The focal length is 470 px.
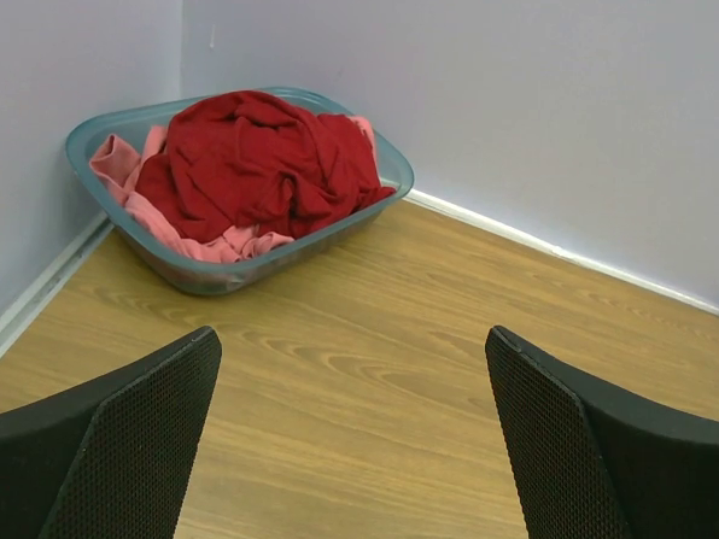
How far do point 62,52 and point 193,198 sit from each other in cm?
16.0

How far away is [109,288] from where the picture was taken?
17.63 inches

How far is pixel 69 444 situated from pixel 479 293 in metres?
0.565

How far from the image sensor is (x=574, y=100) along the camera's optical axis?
1.967 ft

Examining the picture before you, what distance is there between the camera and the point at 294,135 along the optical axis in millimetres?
535

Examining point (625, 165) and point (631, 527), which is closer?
point (631, 527)

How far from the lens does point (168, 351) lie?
0.394 ft

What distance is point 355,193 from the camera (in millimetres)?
536

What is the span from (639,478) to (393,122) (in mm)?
642

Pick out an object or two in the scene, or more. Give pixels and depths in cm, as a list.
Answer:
- teal basket (223, 280): 42.6 cm
- salmon-pink t-shirt (115, 159): 47.3 cm

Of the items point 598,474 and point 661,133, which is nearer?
point 598,474

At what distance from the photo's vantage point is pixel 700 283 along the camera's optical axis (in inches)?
29.55

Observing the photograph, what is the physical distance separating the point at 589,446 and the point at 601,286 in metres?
0.705

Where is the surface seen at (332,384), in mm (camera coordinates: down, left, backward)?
(110, 26, -450)

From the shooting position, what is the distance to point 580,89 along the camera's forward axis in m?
0.590

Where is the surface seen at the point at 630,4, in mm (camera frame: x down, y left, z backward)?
(-297, -303, -522)

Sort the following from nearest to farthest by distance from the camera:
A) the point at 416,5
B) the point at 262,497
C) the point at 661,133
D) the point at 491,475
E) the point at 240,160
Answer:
1. the point at 262,497
2. the point at 491,475
3. the point at 240,160
4. the point at 416,5
5. the point at 661,133

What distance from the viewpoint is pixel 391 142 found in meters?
0.683
